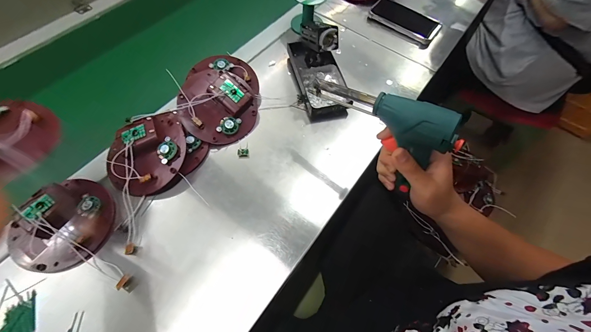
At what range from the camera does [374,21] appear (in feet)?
1.908

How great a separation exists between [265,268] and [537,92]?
903mm

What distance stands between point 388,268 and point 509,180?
141.5 cm

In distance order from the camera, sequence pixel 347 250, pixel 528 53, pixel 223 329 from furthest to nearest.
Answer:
pixel 528 53 → pixel 347 250 → pixel 223 329

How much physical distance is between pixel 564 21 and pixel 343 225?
66.6 cm

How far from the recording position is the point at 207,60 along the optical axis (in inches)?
18.06

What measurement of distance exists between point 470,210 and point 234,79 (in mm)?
399

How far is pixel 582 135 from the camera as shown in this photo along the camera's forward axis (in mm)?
1352

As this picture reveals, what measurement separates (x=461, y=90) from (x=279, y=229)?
0.754m

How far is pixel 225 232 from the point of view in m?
0.586

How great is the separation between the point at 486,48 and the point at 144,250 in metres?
1.008

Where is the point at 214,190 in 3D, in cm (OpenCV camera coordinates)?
(-18.1, 5.6, 58.4)

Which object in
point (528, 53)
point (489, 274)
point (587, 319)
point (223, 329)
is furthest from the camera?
point (528, 53)

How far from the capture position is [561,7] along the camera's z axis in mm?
560

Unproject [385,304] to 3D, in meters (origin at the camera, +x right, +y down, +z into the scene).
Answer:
(0.187, 0.288, 0.545)

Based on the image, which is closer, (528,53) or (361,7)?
(361,7)

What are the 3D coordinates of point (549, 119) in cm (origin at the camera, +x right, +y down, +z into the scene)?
(79.4, -14.6, 82.3)

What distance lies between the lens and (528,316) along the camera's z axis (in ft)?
0.713

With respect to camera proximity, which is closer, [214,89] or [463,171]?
[214,89]

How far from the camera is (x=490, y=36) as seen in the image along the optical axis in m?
0.742

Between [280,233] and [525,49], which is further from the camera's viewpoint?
[525,49]

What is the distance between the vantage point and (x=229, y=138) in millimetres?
420

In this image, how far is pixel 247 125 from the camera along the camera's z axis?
1.416ft
